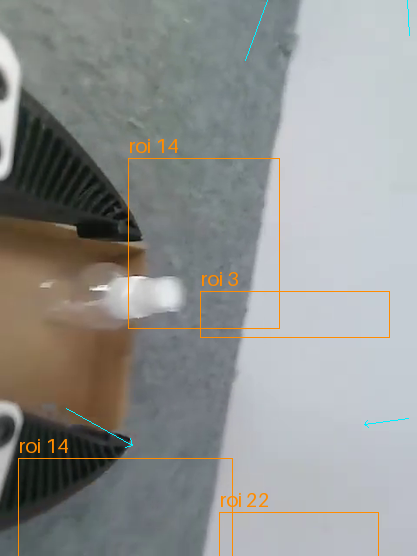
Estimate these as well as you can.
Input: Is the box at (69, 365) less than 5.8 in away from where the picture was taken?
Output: no
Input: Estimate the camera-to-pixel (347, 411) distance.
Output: I'd estimate 13.0 in.
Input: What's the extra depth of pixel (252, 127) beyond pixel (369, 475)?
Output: Something like 5.6 in.
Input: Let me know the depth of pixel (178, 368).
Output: It's about 15.0 in away.
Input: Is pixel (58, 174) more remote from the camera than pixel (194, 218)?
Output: no
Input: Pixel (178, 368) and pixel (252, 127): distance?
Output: I'd say 11.1 in.
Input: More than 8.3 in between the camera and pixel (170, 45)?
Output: yes
